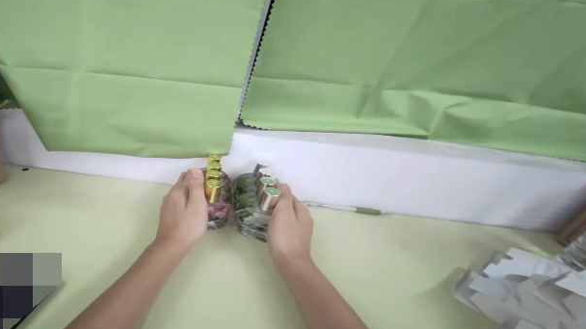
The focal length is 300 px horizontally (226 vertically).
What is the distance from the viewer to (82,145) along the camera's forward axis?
0.393m

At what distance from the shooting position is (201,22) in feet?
1.138

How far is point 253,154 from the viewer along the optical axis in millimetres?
479

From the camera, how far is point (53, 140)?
0.374 metres

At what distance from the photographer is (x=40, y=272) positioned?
0.936 feet

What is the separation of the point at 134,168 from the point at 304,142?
27.3 cm

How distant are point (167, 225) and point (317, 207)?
27.7 centimetres

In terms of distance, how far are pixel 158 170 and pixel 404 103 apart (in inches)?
17.47

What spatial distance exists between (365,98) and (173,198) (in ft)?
1.287

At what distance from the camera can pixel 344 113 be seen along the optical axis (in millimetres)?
581

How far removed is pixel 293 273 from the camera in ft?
1.188

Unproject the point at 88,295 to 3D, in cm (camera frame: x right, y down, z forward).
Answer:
(-20.4, 18.0, 28.7)

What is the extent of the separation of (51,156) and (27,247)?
20.8 centimetres

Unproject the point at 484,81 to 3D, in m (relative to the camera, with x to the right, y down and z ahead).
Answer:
(0.292, -0.183, 0.593)

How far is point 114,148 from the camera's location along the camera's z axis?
414 mm

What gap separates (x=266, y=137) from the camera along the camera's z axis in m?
0.471

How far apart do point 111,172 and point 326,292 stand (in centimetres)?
35.8

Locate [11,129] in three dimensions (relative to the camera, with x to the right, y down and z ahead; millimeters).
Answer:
(-443, -66, 370)
